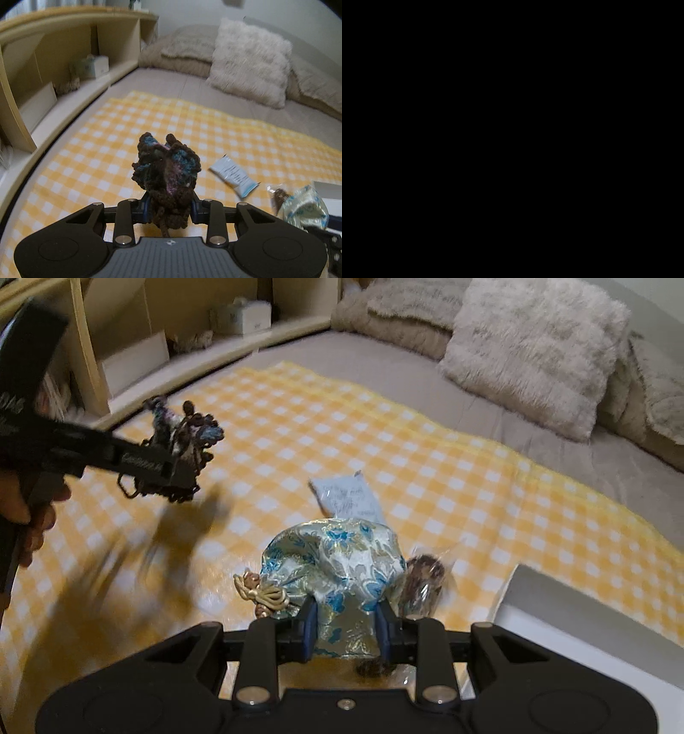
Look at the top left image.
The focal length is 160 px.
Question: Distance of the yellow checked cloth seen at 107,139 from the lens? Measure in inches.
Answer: 12.8 inches

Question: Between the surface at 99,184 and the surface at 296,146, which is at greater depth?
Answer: the surface at 296,146

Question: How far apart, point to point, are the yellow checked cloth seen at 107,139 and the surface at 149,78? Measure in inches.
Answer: 16.0 inches

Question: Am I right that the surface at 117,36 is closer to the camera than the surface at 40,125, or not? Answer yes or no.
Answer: no

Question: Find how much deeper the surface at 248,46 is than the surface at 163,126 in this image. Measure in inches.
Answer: 3.7 inches

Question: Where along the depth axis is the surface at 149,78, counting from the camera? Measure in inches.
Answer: 23.9 inches

